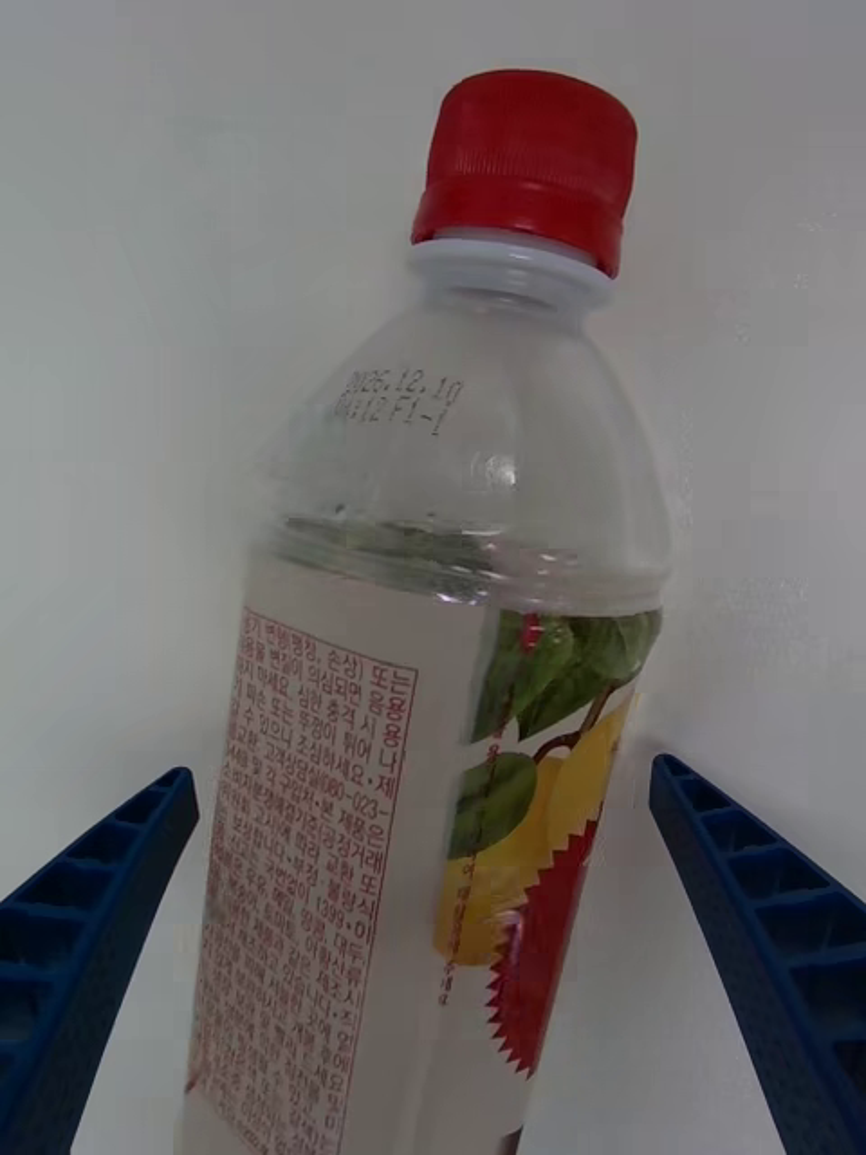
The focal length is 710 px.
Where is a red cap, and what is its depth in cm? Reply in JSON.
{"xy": [540, 154], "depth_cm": 9.3}
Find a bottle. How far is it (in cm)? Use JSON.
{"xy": [450, 616], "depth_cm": 8.8}
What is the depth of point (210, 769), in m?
0.181
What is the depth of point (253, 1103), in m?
0.113
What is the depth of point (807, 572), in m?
0.117
